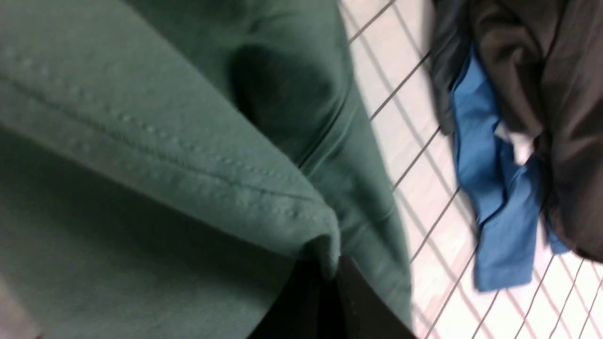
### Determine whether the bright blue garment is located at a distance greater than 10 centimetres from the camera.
Yes

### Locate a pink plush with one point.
Not in the image

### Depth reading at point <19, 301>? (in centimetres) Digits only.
17.2

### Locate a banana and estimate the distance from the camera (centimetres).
No banana in view

